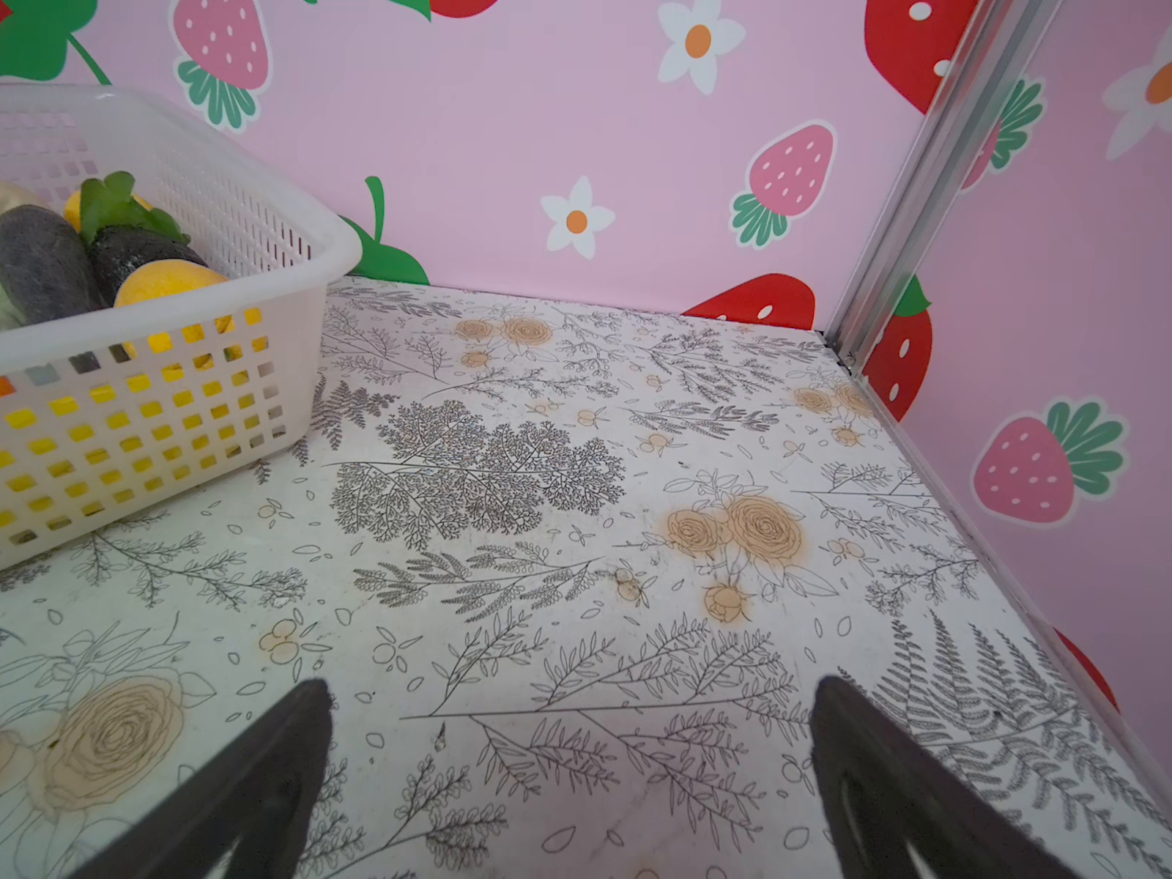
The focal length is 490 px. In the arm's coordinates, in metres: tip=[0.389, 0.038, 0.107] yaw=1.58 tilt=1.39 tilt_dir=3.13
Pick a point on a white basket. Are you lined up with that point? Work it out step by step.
White basket: pixel (25, 450)
Where the gripper would land if it went straight down: (530, 866)
Offset right in the picture ≈ -0.186 m
Offset up in the picture ≈ 0.090 m
Picture right, in the arm's axes = (cos(yaw), sin(yaw)) = (cos(1.58), sin(1.58)) = (-0.009, 1.000)
Picture up, in the arm's axes = (-sin(yaw), cos(yaw)) = (-1.000, -0.009)
Move = offset right · picture right + offset up · picture up = -0.186 · (-0.009, 1.000) + 0.090 · (-1.000, -0.009) = (-0.088, -0.187) m
New position = tip + move = (0.389, 0.038) + (-0.088, -0.187) = (0.301, -0.149) m
Distance to move = √((-0.088)² + (-0.187)²) = 0.207 m
Lined up (within 0.02 m)? 0.207 ≥ 0.02, so no
